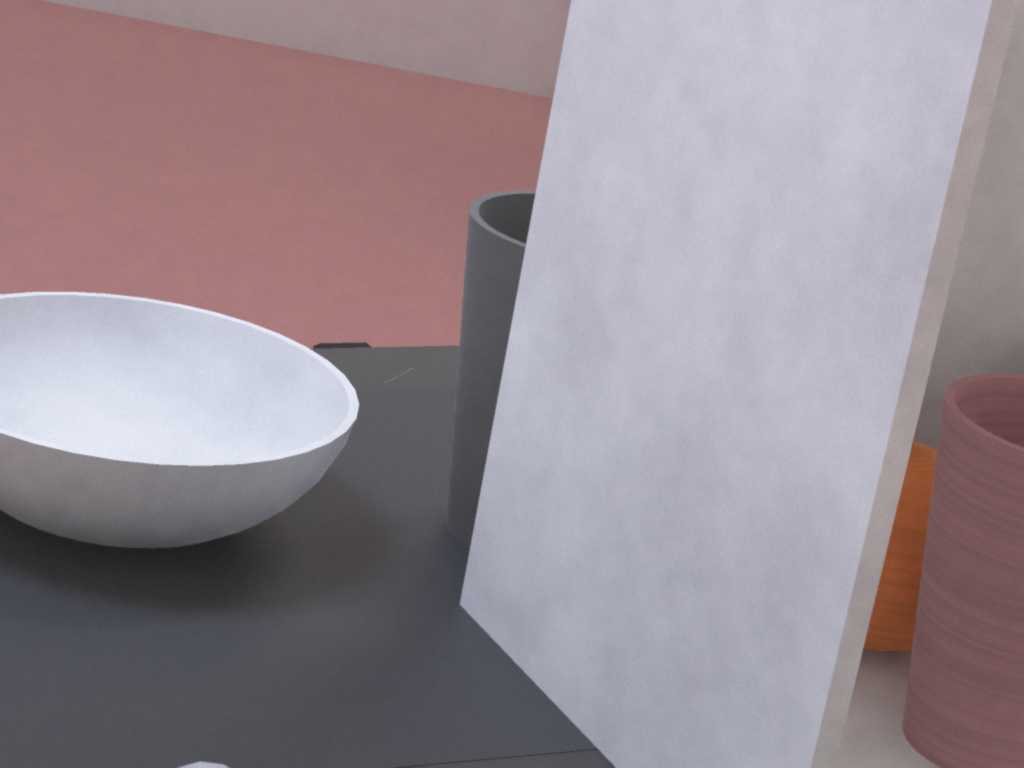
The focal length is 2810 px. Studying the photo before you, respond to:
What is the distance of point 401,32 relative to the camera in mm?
4277

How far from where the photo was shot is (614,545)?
0.796m

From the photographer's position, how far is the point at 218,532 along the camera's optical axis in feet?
2.826

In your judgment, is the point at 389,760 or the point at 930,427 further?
the point at 930,427

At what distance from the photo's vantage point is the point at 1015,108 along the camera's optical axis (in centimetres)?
90.3

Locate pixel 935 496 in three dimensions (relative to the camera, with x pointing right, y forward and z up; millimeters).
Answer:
(121, 804, -32)

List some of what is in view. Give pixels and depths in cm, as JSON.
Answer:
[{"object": "bowl", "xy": [157, 410], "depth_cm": 95.0}]

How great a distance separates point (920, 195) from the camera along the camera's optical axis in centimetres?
66.7

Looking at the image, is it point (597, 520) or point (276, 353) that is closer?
point (597, 520)

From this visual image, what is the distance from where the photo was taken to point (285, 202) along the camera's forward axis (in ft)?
11.634

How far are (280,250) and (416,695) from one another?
2568 millimetres

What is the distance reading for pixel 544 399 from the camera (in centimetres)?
83.1

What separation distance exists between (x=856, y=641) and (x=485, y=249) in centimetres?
23.5

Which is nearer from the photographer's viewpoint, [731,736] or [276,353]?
[731,736]

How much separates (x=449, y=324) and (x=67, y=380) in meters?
2.270

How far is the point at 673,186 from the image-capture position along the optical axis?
0.766m

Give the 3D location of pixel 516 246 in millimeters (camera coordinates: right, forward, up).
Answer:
(1, 876, 43)

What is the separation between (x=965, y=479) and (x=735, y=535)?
83mm
